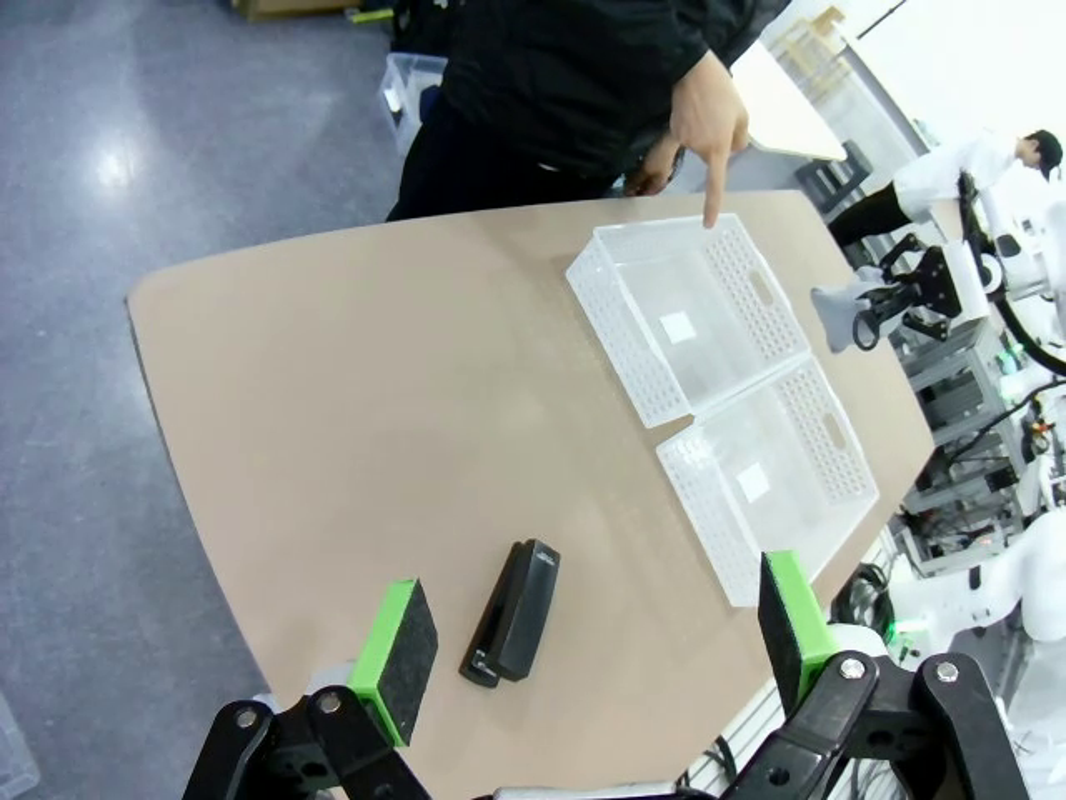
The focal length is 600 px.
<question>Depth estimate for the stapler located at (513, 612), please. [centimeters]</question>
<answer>42.2 centimeters</answer>
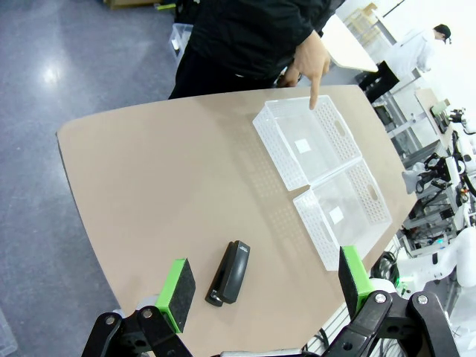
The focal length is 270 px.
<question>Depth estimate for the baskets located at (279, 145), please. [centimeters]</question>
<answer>59.5 centimeters</answer>
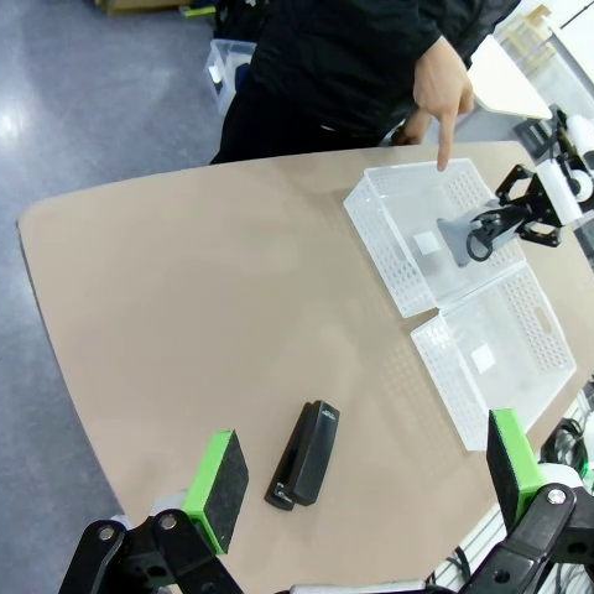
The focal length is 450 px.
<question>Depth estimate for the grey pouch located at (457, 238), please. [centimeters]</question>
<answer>55.6 centimeters</answer>
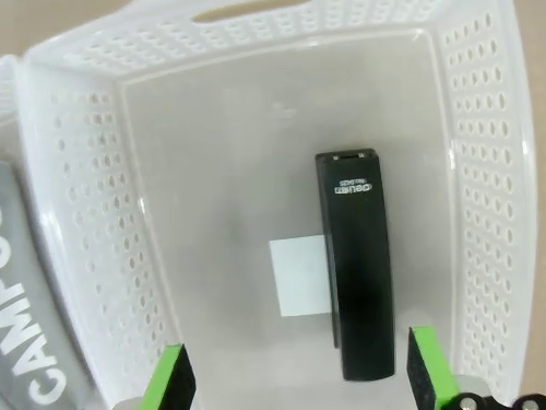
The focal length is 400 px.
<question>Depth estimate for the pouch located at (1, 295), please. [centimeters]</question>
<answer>22.1 centimeters</answer>
